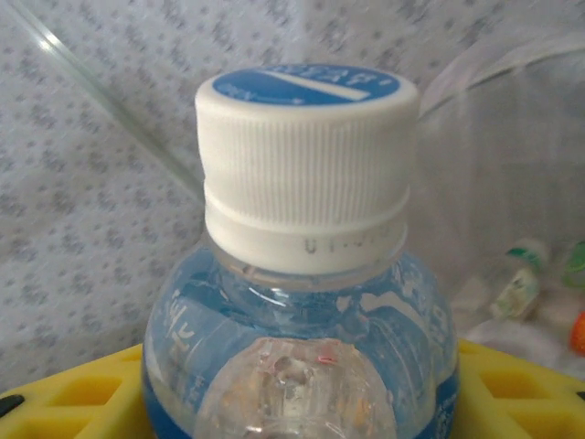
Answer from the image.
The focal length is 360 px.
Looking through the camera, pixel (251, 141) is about 64 mm away.
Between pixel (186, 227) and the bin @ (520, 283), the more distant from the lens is pixel (186, 227).
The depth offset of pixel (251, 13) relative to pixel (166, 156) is -380 mm.
